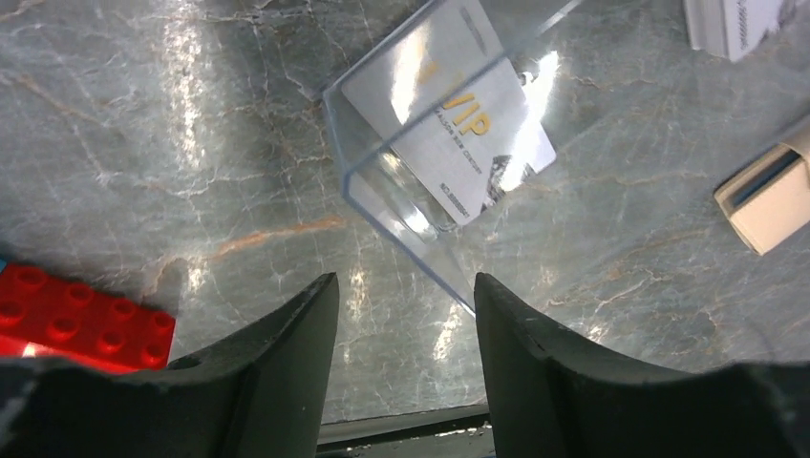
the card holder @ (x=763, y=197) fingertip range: 23 cm
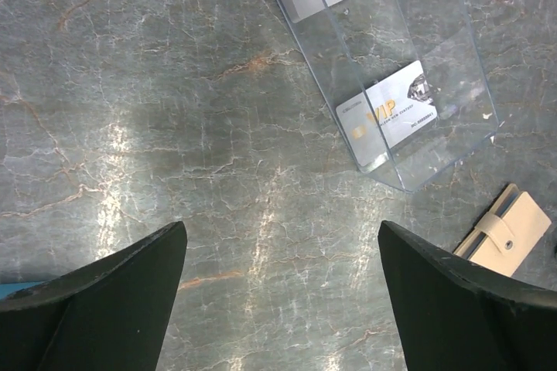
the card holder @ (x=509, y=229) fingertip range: 30 cm
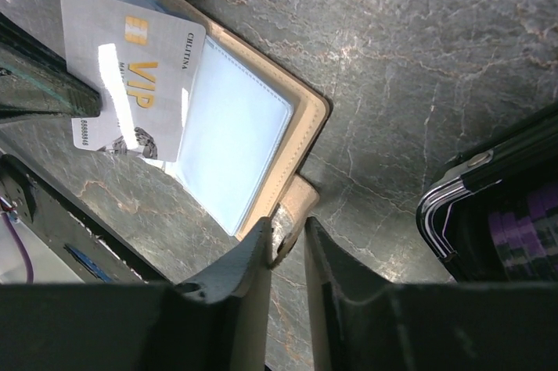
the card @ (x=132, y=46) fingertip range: 10 cm
